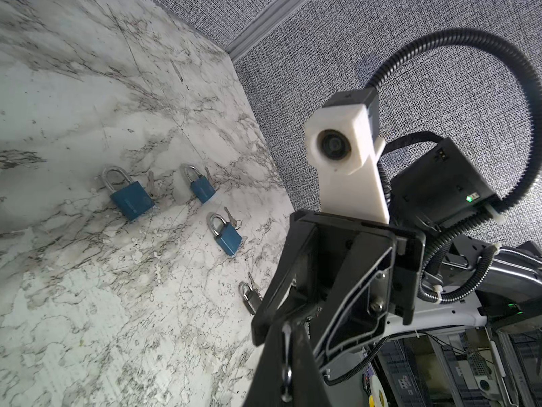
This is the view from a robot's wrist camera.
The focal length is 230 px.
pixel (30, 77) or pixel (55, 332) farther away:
pixel (30, 77)
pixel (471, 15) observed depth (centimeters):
53.6
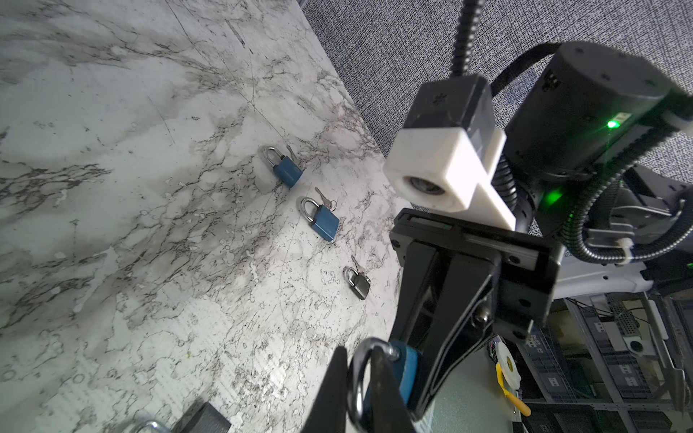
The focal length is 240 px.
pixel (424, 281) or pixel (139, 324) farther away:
pixel (139, 324)
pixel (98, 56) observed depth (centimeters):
24.1
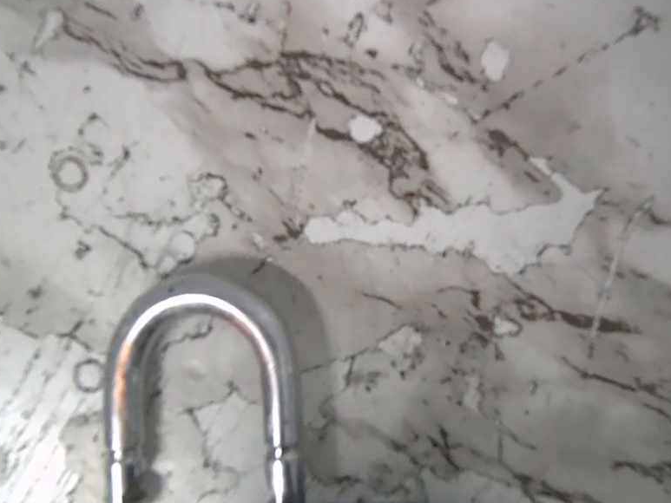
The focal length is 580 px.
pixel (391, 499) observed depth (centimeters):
9.6
